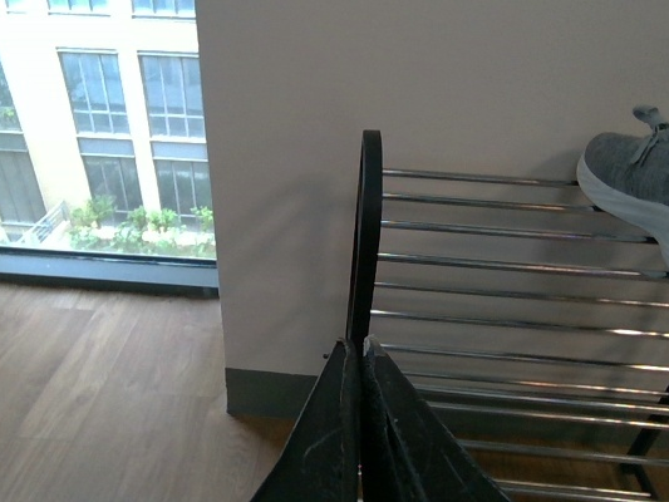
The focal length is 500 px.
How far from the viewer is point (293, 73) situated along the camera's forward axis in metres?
0.525

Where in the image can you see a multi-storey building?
(39, 103)

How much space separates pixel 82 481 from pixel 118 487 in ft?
0.193

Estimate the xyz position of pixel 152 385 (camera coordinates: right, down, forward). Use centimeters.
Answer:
(-32.8, 24.3, 88.6)

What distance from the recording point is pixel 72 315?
1040 millimetres

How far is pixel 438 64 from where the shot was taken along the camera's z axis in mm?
511

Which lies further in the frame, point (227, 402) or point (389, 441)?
point (227, 402)

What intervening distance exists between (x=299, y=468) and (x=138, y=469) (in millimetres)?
807

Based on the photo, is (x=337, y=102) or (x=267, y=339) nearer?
(x=337, y=102)

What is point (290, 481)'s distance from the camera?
0.062m

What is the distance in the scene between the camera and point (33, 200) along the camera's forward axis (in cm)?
111.3

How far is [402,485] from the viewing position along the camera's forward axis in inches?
2.66

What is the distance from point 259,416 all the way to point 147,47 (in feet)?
2.207

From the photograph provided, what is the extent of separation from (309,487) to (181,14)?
0.904 meters

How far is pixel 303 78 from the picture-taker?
1.729 ft

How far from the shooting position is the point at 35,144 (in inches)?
40.49

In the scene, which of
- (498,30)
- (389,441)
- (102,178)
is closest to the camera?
(389,441)

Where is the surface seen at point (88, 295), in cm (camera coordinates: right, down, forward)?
(-55.4, 10.0, 109.8)
